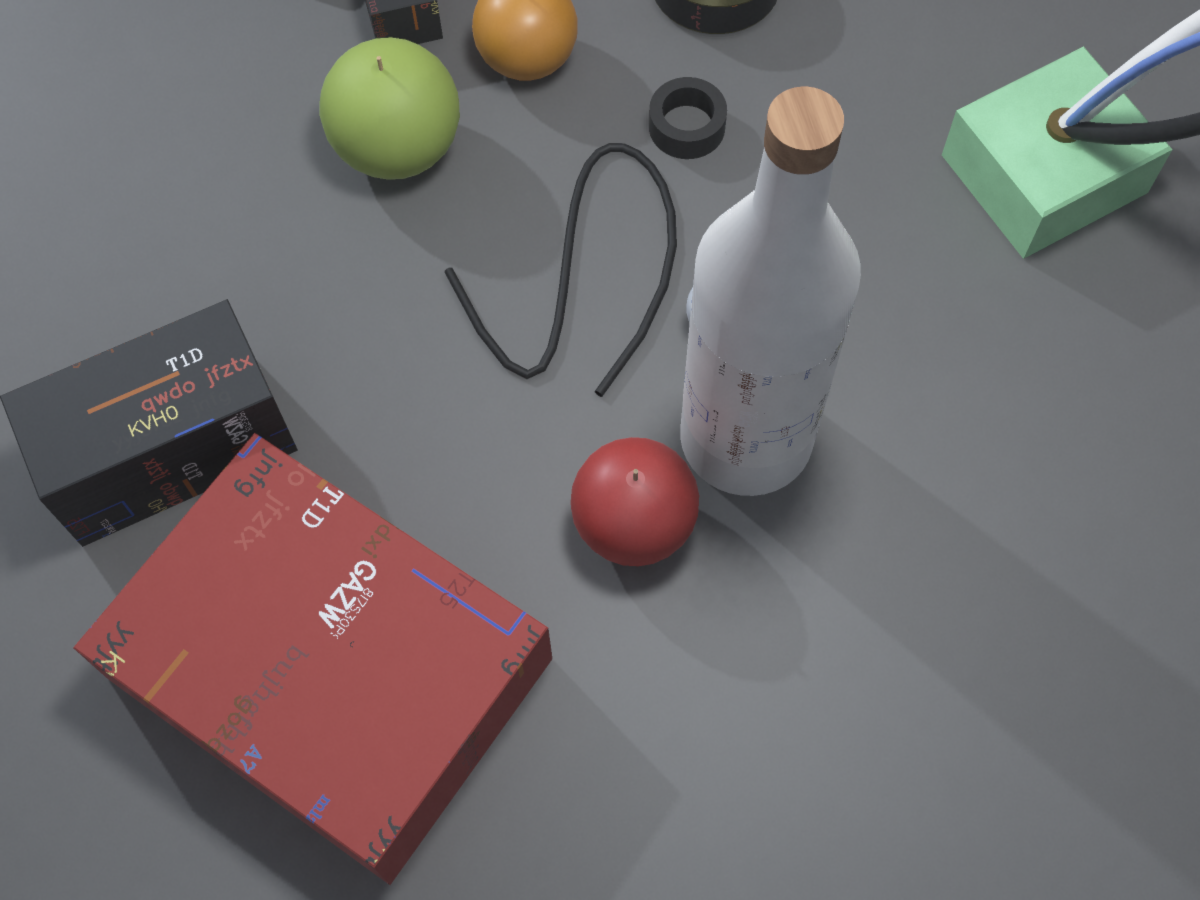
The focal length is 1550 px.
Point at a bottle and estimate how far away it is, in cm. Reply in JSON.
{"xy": [770, 308], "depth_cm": 68.8}
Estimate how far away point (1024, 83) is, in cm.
92.0
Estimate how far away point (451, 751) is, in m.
0.755
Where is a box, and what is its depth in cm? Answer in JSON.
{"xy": [143, 423], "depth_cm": 81.2}
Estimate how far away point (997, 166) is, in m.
0.903
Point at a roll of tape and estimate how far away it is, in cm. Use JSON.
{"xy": [692, 97], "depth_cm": 96.7}
